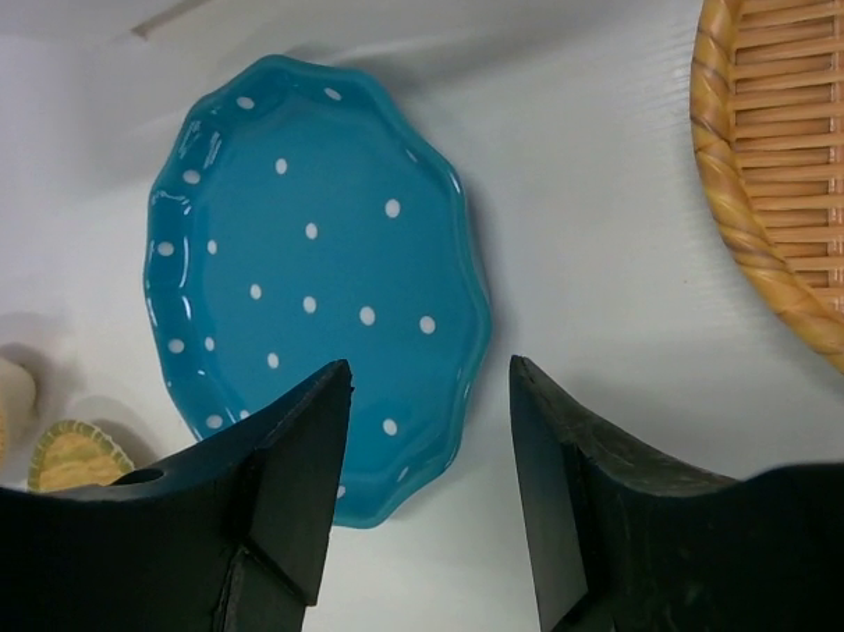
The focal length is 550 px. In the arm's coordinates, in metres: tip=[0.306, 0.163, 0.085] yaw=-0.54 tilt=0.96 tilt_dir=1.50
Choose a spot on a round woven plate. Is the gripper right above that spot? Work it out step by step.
Round woven plate: pixel (808, 146)
Spot straight below the gripper: (523, 346)
Error right in the image: about 0.087 m
Error up in the image: about 0.058 m
Image right, in the arm's axes = (cos(yaw), sin(yaw)) = (cos(-0.54), sin(-0.54)) = (0.858, -0.514)
Image up, in the arm's axes = (-sin(yaw), cos(yaw)) = (0.514, 0.858)
Move = error right * image right + error up * image up = 0.087 * (0.858, -0.514) + 0.058 * (0.514, 0.858) = (0.104, 0.005) m
New position = tip + move = (0.306, 0.163) + (0.104, 0.005) = (0.410, 0.168) m
Distance to move = sqrt(0.104^2 + 0.005^2) = 0.104 m
Lined up (within 0.02 m)? 0.104 >= 0.02, so no
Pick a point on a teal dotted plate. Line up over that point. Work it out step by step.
Teal dotted plate: pixel (308, 272)
Spot straight below the gripper: (523, 346)
Error right in the image: about -0.098 m
Error up in the image: about 0.027 m
Image right, in the arm's axes = (cos(yaw), sin(yaw)) = (cos(-0.54), sin(-0.54)) = (0.858, -0.514)
Image up, in the arm's axes = (-sin(yaw), cos(yaw)) = (0.514, 0.858)
Move = error right * image right + error up * image up = -0.098 * (0.858, -0.514) + 0.027 * (0.514, 0.858) = (-0.070, 0.074) m
New position = tip + move = (0.306, 0.163) + (-0.070, 0.074) = (0.236, 0.237) m
Distance to move = sqrt((-0.070)^2 + 0.074^2) = 0.102 m
Lined up to begin with (within 0.02 m)? 0.102 >= 0.02, so no
